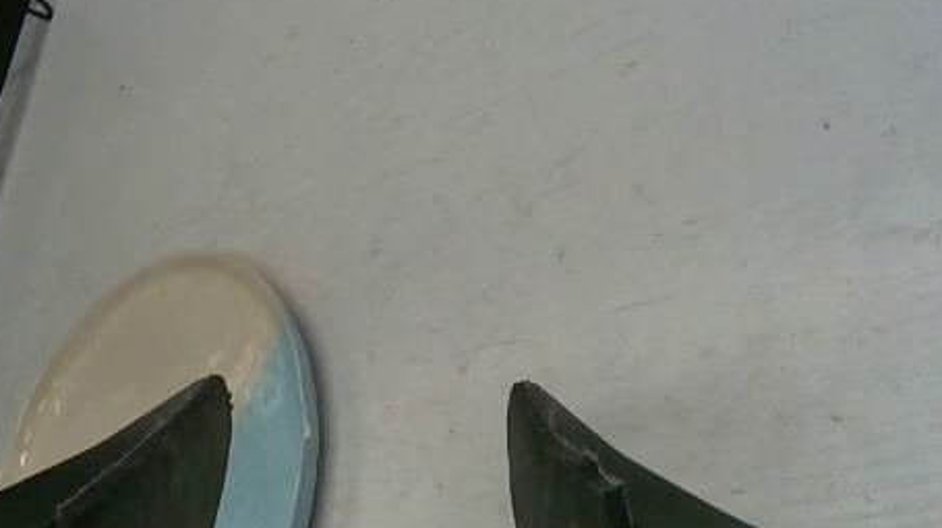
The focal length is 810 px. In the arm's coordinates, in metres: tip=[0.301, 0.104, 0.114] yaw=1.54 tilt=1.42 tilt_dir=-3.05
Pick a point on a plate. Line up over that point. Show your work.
Plate: pixel (268, 471)
Spot straight below the gripper: (603, 514)
Gap right in the image ≈ -0.121 m
Gap up in the image ≈ 0.031 m
Image right, in the arm's axes = (cos(yaw), sin(yaw)) = (cos(1.54), sin(1.54)) = (0.031, 1.000)
Image up, in the arm's axes = (-sin(yaw), cos(yaw)) = (-1.000, 0.031)
Move = gap right × image right + gap up × image up = -0.121 × (0.031, 1.000) + 0.031 × (-1.000, 0.031) = (-0.035, -0.120) m
Target = tip + move = (0.301, 0.104) + (-0.035, -0.120) = (0.266, -0.016) m
Length of the move = √((-0.035)² + (-0.120)²) = 0.125 m
Lined up already (within 0.02 m)? 0.125 ≥ 0.02, so no
